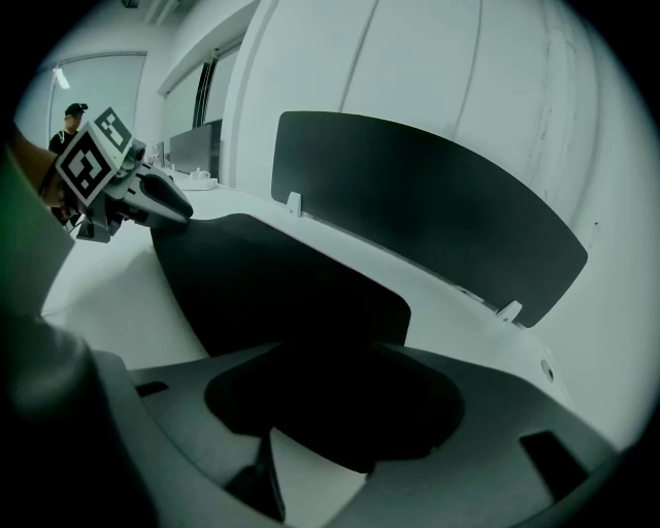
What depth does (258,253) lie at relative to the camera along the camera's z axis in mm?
235

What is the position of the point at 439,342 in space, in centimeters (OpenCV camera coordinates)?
(14.9, 10.9, 18.1)

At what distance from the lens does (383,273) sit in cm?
27.9

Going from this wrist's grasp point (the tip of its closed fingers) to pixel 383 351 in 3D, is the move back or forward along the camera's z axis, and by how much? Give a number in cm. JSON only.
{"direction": "back", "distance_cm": 2.8}

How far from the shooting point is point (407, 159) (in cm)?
23.0

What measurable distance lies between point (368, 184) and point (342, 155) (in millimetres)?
81

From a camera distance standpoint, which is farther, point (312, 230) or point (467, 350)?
point (312, 230)

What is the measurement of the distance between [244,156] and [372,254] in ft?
2.132

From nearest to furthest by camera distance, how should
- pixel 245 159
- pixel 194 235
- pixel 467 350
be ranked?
pixel 467 350, pixel 194 235, pixel 245 159

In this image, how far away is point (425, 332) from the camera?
192 mm

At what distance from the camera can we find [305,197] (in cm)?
36.5

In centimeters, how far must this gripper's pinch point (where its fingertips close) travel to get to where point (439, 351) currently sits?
17.3

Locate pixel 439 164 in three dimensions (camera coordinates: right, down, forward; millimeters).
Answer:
(182, -174, 209)

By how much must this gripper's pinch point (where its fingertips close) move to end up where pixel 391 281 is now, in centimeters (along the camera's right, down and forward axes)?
(10.9, -2.6, 16.0)

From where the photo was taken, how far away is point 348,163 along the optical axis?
0.924 feet

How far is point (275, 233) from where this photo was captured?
29.3 centimetres

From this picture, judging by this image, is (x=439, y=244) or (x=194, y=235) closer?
(x=194, y=235)

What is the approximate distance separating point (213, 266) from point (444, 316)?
1.213ft

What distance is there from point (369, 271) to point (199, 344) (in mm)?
258

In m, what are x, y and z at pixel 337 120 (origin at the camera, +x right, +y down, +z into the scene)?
(0.008, -0.290, 0.244)

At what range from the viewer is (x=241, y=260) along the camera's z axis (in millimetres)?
213

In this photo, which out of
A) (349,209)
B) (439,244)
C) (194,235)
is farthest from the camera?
(349,209)

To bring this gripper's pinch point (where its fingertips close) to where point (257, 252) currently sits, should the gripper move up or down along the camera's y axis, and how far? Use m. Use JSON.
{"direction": "up", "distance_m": 0.075}

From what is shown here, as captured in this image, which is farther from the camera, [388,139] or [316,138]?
[316,138]

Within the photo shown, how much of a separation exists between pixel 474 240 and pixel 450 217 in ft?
0.225

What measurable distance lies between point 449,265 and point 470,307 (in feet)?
0.343

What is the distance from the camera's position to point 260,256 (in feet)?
0.755
